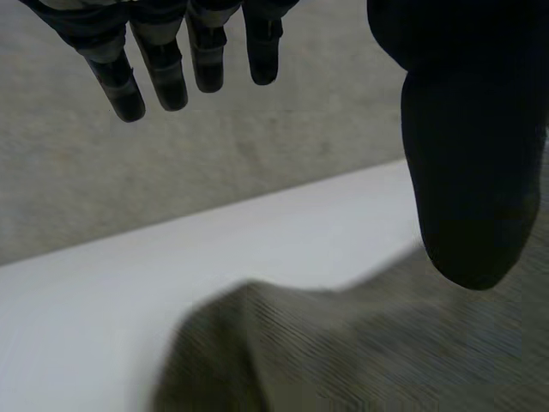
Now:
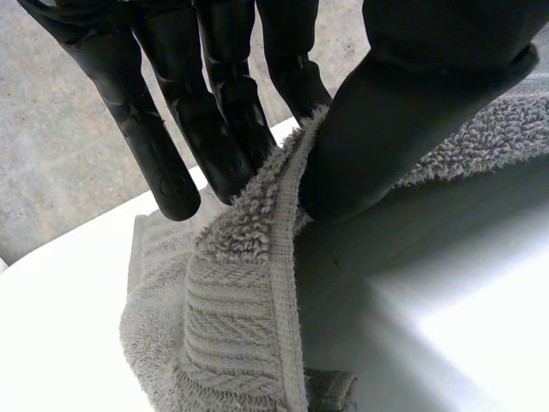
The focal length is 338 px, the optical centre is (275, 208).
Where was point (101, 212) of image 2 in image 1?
[46, 251]
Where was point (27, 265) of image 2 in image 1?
out of view
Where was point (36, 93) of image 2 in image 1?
[11, 126]
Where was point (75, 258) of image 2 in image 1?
[1, 308]
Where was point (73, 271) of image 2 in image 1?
out of view
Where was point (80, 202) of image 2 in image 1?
[26, 237]
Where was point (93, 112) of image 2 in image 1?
[66, 154]
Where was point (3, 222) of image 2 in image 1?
out of view
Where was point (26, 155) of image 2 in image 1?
out of view
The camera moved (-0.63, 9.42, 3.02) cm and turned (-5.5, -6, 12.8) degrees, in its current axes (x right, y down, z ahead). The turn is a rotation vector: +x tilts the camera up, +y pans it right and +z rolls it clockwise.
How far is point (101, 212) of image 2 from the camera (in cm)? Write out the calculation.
In image 1: (46, 251)
Lens distortion: small
Corrected for the turn = (46, 251) rotated by (5.5, 6, -12.8) degrees = (107, 259)
Shift in y = 259 - 212 = 47 px
Pixels from centre = 259 - 208 = 51 px
Depth = (focal length * move down - pixels from centre * move ahead) / shift = (338 * 9.42 - 51 * 3.02) / 47 = (3183.96 - 154.02) / 47 = 3029.94 / 47 = 64.5 cm
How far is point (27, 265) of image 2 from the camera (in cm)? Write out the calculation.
In image 1: out of view, so can't triangulate
Depth ≈ 54.5 cm
